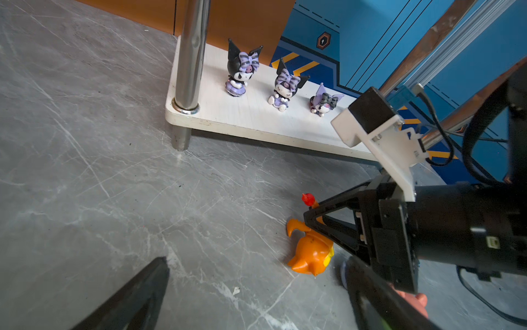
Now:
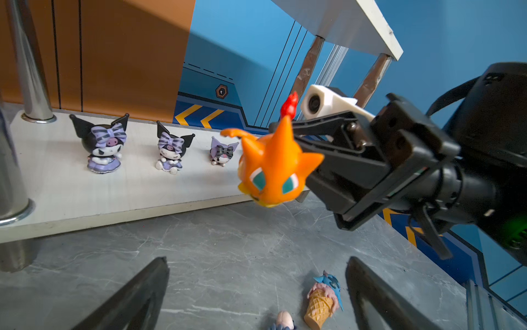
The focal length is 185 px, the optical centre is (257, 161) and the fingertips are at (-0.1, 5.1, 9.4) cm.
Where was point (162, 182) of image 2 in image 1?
[272, 115]
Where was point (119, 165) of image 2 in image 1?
[244, 92]
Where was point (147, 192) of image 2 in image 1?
[263, 119]
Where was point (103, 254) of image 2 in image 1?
[224, 159]
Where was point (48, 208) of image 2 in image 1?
[206, 111]
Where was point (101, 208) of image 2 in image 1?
[236, 122]
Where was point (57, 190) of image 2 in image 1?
[209, 100]
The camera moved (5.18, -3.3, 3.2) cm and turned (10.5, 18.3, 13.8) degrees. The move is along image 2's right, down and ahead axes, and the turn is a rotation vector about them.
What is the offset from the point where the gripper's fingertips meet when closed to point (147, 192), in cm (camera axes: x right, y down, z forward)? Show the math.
Match in image 1: (263, 119)
Lens distortion: small
Without the rotation = (263, 119) rotated by (-10.5, -18.3, -13.8) degrees = (197, 159)
Parallax in x = 197 - 147 = 50 px
Pixels from centre = 197 - 257 = -60 px
Depth = (focal length × move right - pixels from centre × move ahead) / parallax = (185 × 5.18 - (-60) × 3.2) / 50 = (958.3 - (-192)) / 50 = 1150.3 / 50 = 23.0 cm
Right of the camera ≈ -13.6 cm
Down from the camera ≈ 3.5 cm
From the fingertips = (right, down, depth) - fingertips = (-13.6, 3.5, 23.0) - (-0.1, 5.1, 9.4) = (-13.5, -1.6, 13.6) cm
Is that point where the fingertips would close? no
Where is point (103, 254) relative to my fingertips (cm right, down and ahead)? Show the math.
Match in image 1: (224, 159)
Lens distortion: small
Without the rotation = (224, 159) rotated by (-10.5, -18.3, -13.8) degrees = (161, 212)
Parallax in x = 161 - 103 = 58 px
Pixels from centre = 161 - 257 = -96 px
Depth = (focal length × move right - pixels from centre × move ahead) / parallax = (185 × 5.18 - (-96) × 3.2) / 58 = (958.3 - (-307.2)) / 58 = 1265.5 / 58 = 21.8 cm
Right of the camera ≈ -18.1 cm
Down from the camera ≈ 10.2 cm
From the fingertips = (right, down, depth) - fingertips = (-18.1, 10.2, 21.8) - (-0.1, 5.1, 9.4) = (-18.0, 5.1, 12.4) cm
Is that point where the fingertips would close? no
